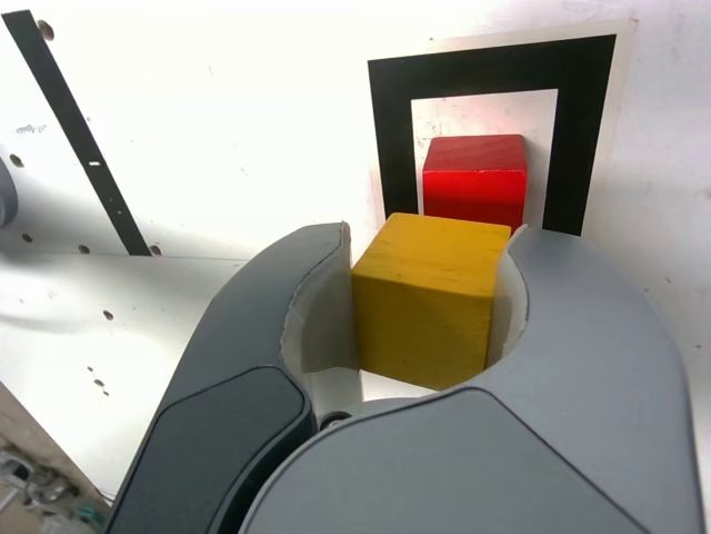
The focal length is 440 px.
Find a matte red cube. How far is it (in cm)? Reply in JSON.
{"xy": [472, 172], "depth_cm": 16.9}
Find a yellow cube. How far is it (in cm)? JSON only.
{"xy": [426, 273], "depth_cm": 11.8}
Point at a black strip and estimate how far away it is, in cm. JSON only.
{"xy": [20, 25], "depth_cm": 22.4}
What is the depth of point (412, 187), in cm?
22.1
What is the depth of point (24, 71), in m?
0.240
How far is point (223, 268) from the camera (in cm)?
29.0
